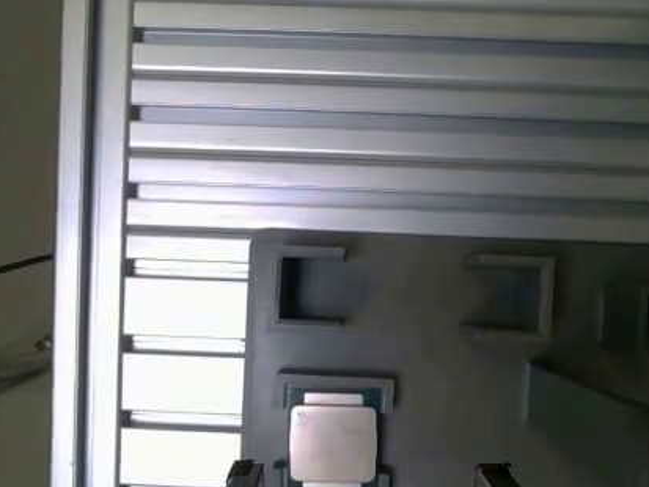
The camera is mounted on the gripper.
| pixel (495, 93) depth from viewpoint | 32.4 cm. |
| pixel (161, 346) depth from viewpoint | 32.2 cm. |
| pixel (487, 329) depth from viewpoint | 29.9 cm. |
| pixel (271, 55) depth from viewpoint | 32.6 cm. |
